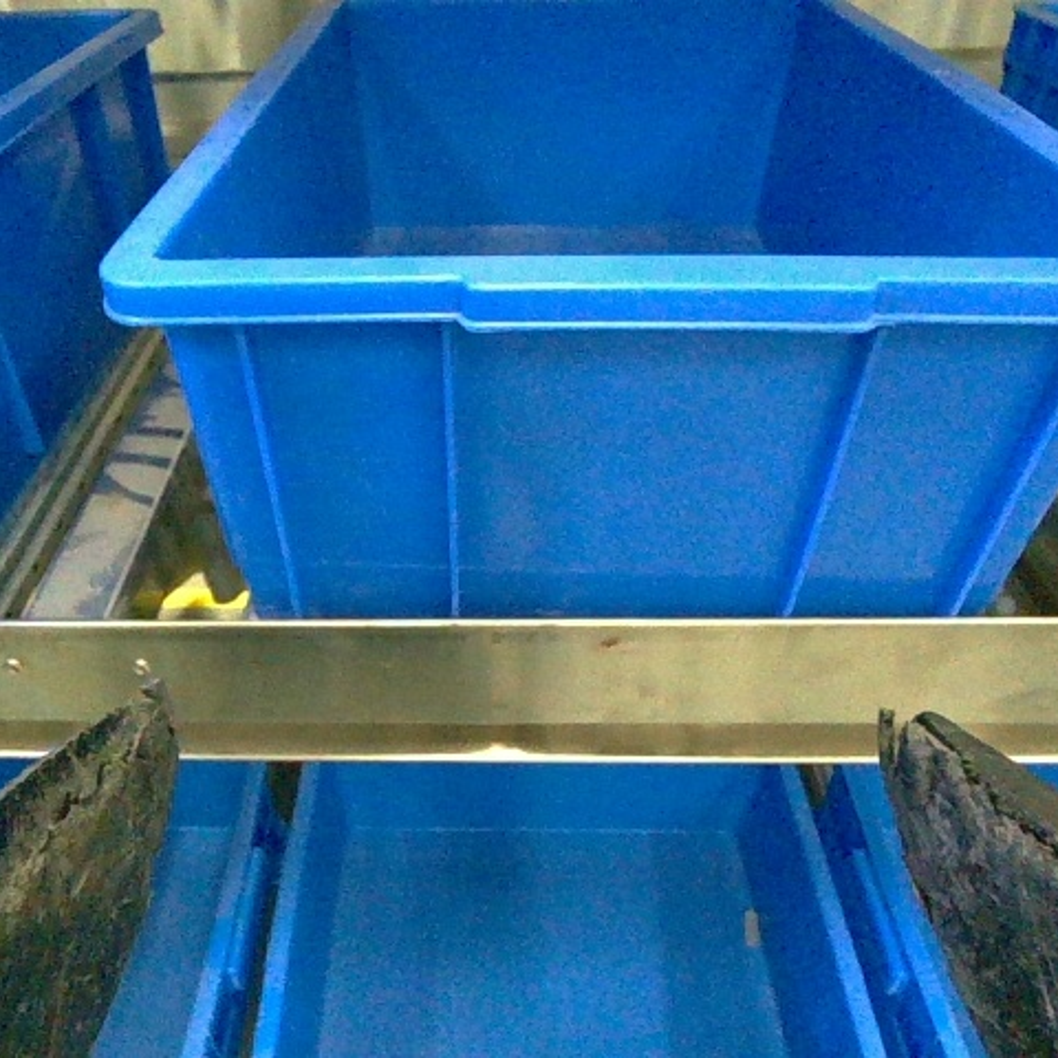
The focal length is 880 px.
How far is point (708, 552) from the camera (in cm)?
34.5
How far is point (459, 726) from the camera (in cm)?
36.4
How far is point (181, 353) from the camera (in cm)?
28.6
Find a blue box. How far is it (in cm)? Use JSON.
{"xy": [472, 909], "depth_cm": 83.9}
